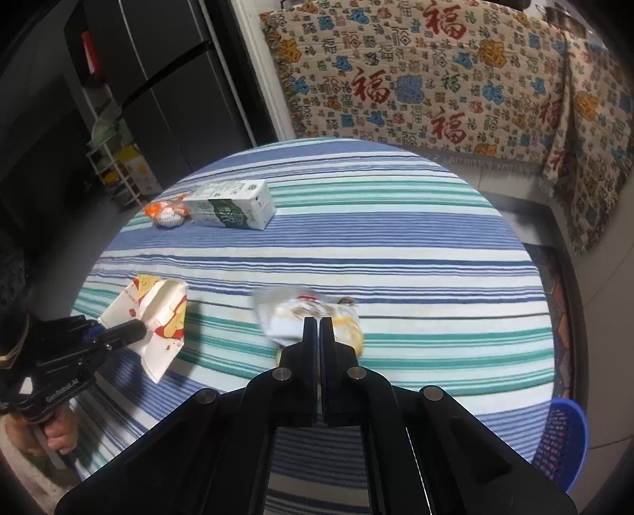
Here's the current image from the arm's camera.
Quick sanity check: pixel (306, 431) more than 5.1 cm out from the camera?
Yes.
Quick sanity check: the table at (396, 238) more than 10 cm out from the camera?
Yes.
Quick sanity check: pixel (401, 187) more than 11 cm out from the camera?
Yes.
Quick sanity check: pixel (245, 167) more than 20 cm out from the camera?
Yes.
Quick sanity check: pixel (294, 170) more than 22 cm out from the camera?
Yes.
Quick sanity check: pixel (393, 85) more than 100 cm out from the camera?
No.
